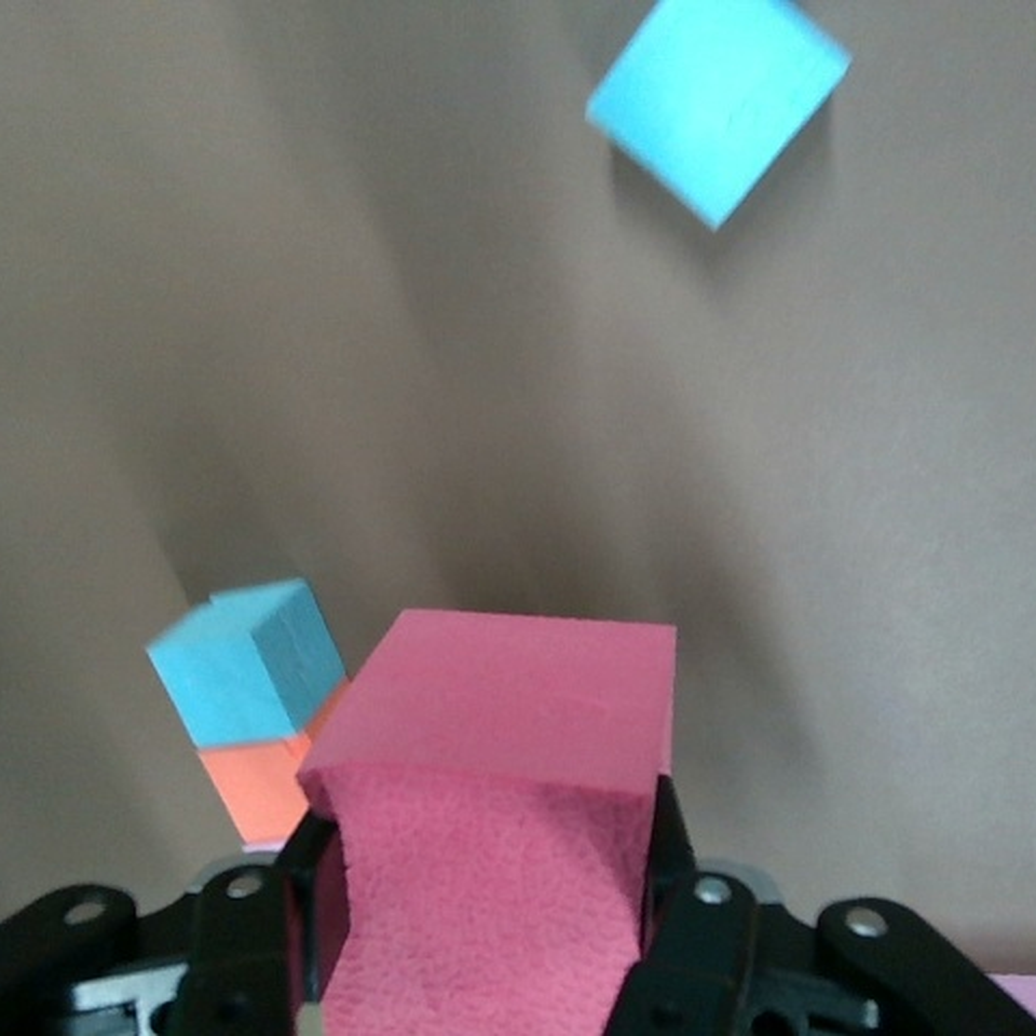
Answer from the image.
- To place the dark pink block at (486, 765) at the light blue block at (247, 668), which direction across the image would it travel, left or right?
- left
- Tell me: is the light blue block at (247, 668) closer to or farther from the camera than the dark pink block at (486, 765)?
- farther
- So the gripper opens to 15 centimetres. Is the light blue block at (247, 668) too wide for it?
- no
